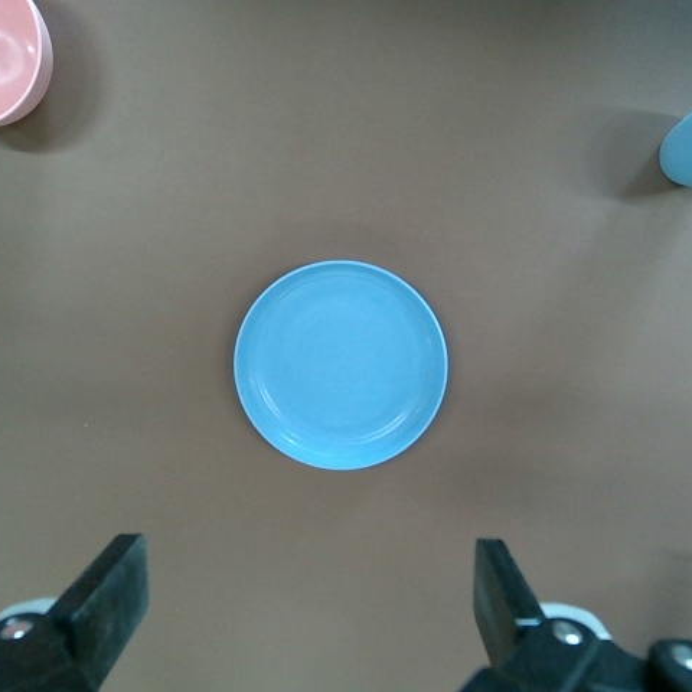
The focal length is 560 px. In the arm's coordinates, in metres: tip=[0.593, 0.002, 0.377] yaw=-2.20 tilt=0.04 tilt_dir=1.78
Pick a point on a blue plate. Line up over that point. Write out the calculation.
Blue plate: pixel (340, 356)
Going straight down, the gripper lands at: (348, 353)
Error right in the picture ≈ -0.008 m
Error up in the picture ≈ -0.003 m
Picture right, in the arm's axes = (cos(yaw), sin(yaw)) = (cos(-2.20), sin(-2.20)) = (-0.589, -0.808)
Picture up, in the arm's axes = (-sin(yaw), cos(yaw)) = (0.808, -0.589)
Move = error right × picture right + error up × picture up = -0.008 × (-0.589, -0.808) + (-0.003) × (0.808, -0.589) = (0.002, 0.008) m
Goal = tip + move = (0.593, 0.002) + (0.002, 0.008) = (0.595, 0.010) m
Distance to move = √(0.002² + 0.008²) = 0.008 m
Lined up before the move (within 0.02 m)? 0.008 < 0.02, so yes
